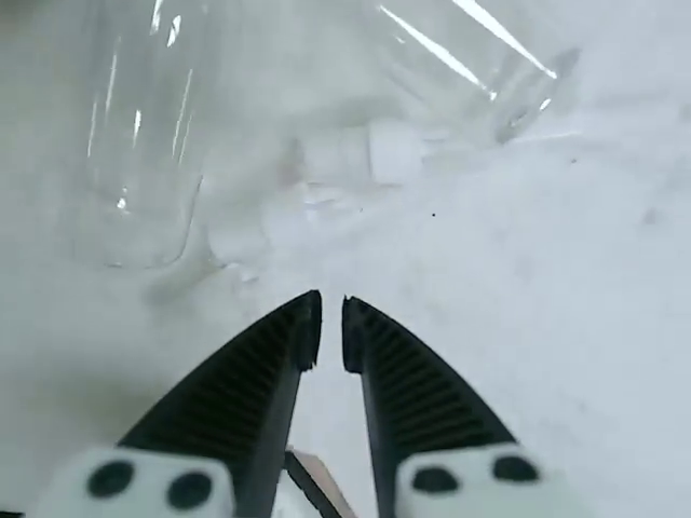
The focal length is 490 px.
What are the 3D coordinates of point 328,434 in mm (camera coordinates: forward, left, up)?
(235, 12, -85)

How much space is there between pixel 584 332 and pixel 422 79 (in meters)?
0.13

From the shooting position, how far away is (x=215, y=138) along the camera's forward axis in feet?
0.59

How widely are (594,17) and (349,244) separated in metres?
0.12

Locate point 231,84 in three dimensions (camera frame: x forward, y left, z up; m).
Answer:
(0.175, 0.044, 0.063)

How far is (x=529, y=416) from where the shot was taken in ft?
0.76

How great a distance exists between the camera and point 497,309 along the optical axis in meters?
0.21

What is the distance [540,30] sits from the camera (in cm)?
17.0

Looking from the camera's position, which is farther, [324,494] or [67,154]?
[324,494]

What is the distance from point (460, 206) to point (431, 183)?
1.5 cm

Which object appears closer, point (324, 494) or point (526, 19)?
point (526, 19)

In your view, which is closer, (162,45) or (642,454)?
(162,45)

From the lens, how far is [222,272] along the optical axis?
0.20m

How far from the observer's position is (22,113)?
0.18 metres

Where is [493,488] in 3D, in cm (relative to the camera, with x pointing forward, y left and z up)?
(7.4, -2.1, -3.5)

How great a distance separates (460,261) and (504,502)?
13.5 centimetres

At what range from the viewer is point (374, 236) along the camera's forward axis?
0.20m

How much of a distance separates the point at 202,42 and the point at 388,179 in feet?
0.27

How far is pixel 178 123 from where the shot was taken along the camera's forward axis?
0.589 feet

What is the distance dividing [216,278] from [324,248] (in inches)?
1.84

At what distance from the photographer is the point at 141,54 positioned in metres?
0.17
